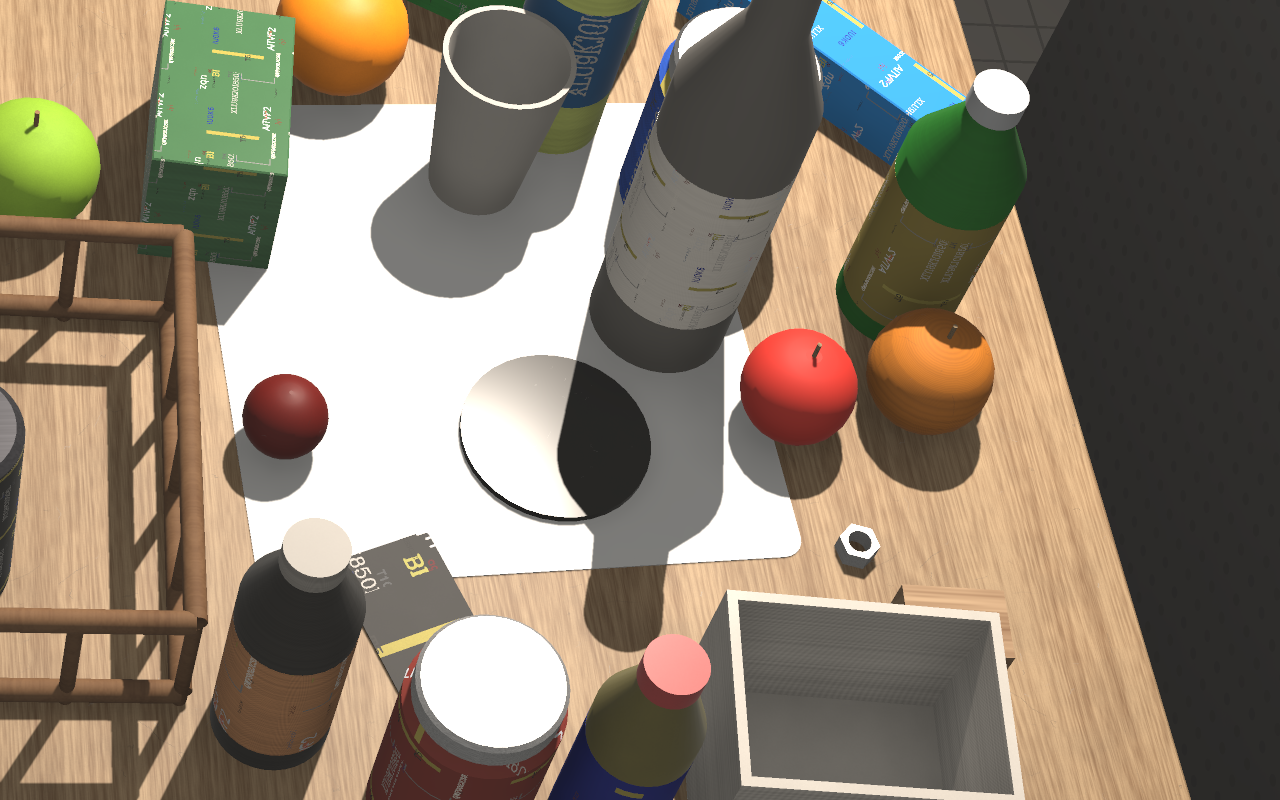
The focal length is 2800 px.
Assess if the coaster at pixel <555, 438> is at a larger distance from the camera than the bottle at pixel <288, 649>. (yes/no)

Yes

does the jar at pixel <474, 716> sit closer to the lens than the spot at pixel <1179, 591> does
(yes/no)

Yes

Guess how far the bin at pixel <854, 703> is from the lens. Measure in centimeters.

140 centimeters

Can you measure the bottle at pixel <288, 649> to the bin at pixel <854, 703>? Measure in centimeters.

32 centimeters

